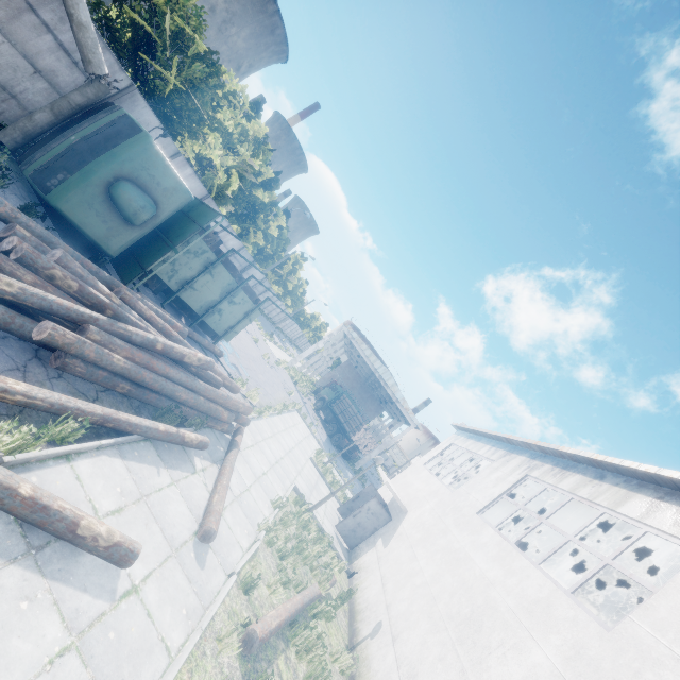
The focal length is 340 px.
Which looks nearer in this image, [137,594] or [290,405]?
[137,594]

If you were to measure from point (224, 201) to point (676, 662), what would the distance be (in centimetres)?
1978

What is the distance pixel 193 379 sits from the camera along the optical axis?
814cm

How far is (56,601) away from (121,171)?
28.0 feet

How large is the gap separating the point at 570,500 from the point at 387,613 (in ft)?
18.4

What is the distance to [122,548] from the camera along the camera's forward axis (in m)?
4.25

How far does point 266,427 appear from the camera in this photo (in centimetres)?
1489

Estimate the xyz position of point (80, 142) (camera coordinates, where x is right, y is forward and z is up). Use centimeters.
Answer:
(-636, 832, 482)

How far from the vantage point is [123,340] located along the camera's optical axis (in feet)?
21.5

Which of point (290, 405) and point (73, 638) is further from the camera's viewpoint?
point (290, 405)

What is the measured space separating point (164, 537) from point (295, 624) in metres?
3.68

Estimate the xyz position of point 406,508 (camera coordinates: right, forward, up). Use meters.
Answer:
(2.85, 14.58, -7.22)

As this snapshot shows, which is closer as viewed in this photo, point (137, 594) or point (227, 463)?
point (137, 594)

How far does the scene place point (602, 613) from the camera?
18.1 metres

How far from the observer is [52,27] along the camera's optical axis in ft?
26.8

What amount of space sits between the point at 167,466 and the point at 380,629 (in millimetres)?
6894

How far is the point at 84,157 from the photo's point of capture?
8.48 metres

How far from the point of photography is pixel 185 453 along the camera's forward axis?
24.8 feet

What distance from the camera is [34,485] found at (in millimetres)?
3729

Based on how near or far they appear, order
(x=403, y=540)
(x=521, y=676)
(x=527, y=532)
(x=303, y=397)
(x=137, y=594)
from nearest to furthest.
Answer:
(x=137, y=594) → (x=521, y=676) → (x=527, y=532) → (x=403, y=540) → (x=303, y=397)

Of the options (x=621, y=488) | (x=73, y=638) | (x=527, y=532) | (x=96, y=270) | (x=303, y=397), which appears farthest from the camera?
(x=303, y=397)

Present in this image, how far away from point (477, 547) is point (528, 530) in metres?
1.43

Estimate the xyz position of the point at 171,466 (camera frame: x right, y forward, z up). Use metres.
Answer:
(-3.36, 6.78, -2.53)
